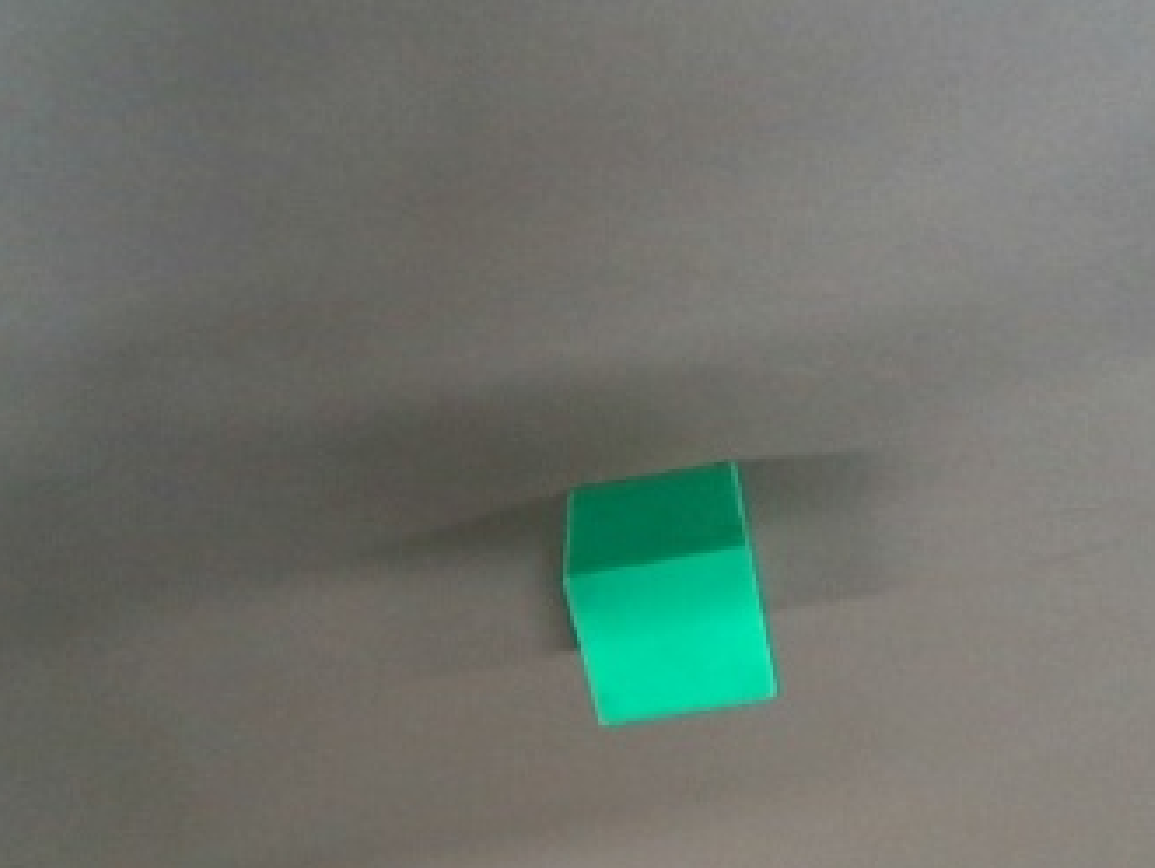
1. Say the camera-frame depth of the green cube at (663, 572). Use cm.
Roughly 25.7 centimetres.
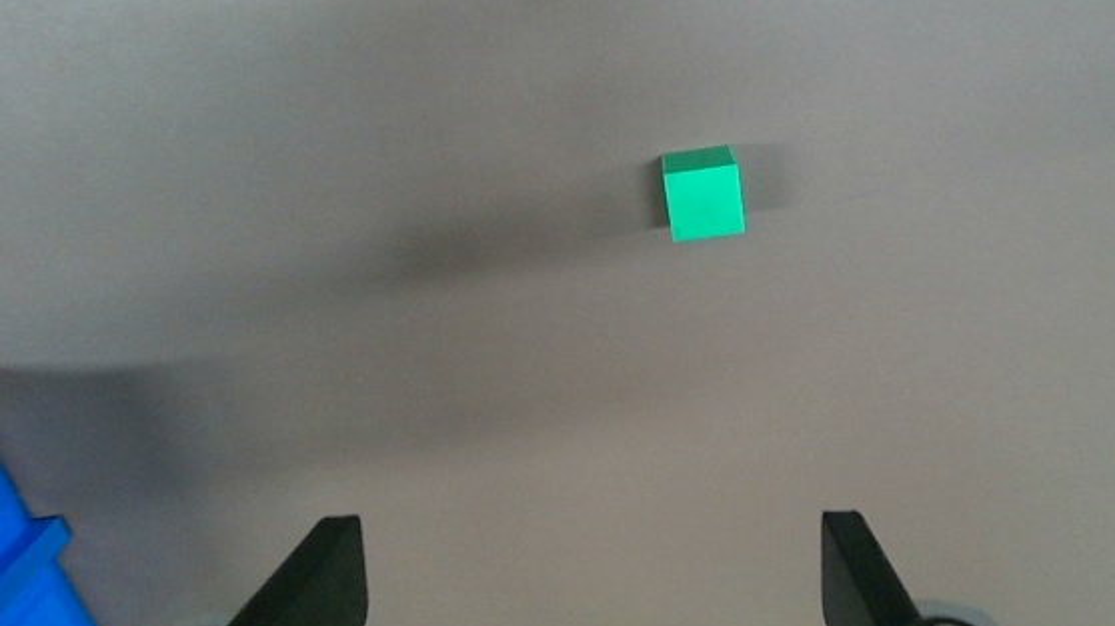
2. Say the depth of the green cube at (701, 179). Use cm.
Roughly 37.2 centimetres.
